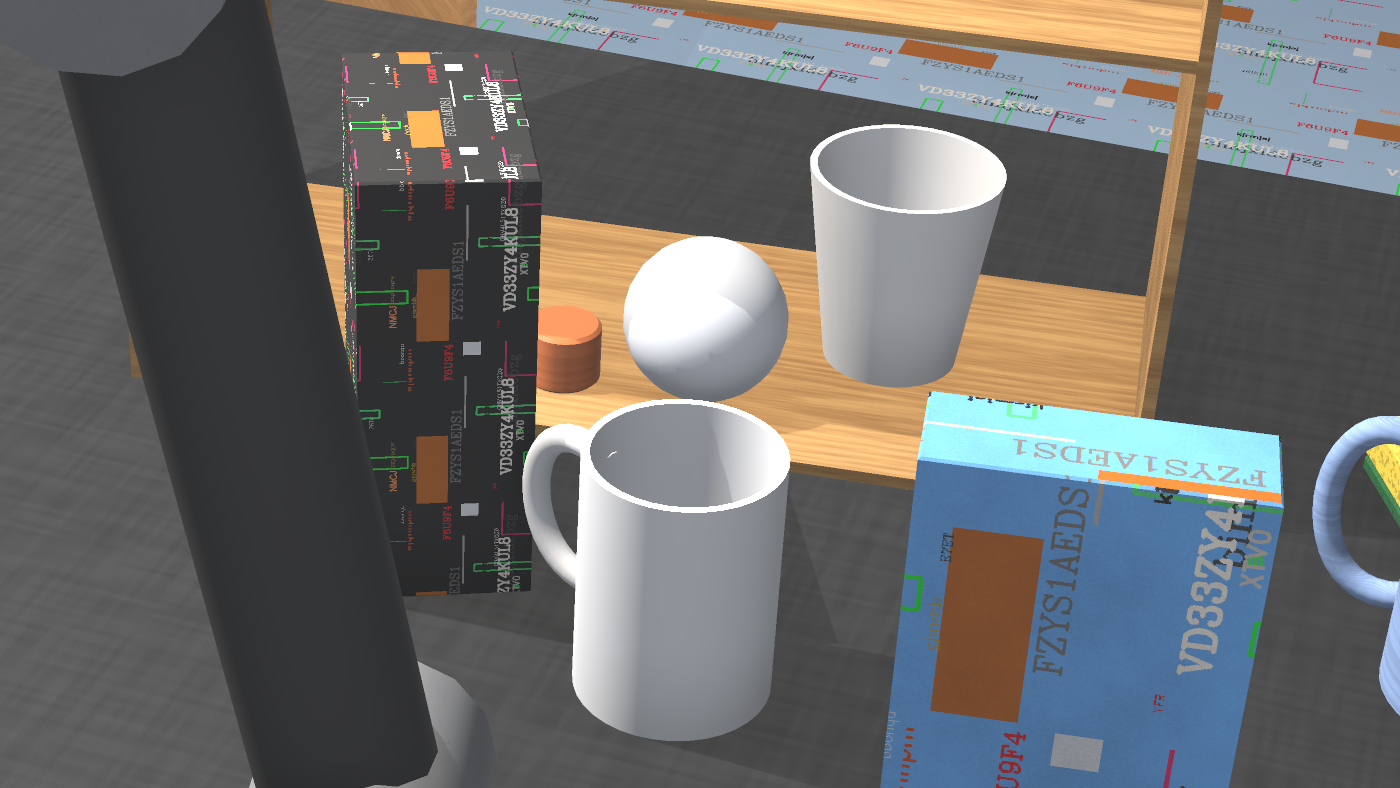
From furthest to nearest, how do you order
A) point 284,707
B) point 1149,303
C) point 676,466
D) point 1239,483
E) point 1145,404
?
point 1149,303 → point 1145,404 → point 676,466 → point 1239,483 → point 284,707

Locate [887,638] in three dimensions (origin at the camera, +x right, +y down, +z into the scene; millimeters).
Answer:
(68, 89, 1005)

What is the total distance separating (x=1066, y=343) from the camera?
1.185 metres

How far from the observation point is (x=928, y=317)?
1125 mm

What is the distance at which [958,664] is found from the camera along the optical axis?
2.664 feet

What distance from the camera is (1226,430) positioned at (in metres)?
0.799

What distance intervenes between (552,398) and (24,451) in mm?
209

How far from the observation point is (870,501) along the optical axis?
1081mm

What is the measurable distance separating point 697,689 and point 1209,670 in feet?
0.667

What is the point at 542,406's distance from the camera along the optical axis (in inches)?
44.03

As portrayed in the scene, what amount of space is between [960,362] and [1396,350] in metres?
0.197

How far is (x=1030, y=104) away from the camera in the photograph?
3472mm

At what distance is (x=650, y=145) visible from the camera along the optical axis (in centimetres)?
133.6

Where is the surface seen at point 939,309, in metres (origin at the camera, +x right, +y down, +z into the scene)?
(0.097, -0.034, 1.125)

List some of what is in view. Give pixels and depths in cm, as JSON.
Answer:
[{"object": "cylinder", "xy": [568, 349], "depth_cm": 111.5}, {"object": "mug", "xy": [669, 567], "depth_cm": 91.0}]

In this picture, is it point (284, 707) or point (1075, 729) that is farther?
point (1075, 729)

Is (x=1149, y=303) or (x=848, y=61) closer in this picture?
(x=1149, y=303)

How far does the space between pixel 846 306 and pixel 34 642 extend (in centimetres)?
35.4
